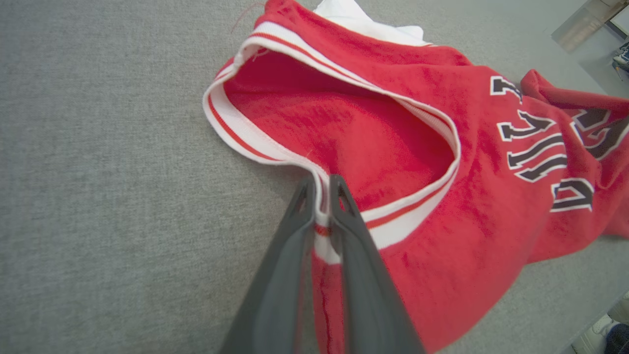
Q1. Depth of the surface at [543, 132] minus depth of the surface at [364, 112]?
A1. Approximately 23 millimetres.

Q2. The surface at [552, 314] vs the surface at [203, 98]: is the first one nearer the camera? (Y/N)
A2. N.

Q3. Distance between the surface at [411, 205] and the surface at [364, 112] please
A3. They're about 59 millimetres apart.

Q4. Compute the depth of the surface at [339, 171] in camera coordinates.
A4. Around 130 millimetres.

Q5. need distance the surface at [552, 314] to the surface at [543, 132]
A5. It's about 135 millimetres.

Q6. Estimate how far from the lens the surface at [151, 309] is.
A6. It's 99 millimetres away.

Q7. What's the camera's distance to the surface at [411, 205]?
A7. Estimated at 122 millimetres.

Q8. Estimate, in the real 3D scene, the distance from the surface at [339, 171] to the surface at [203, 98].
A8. 86 millimetres

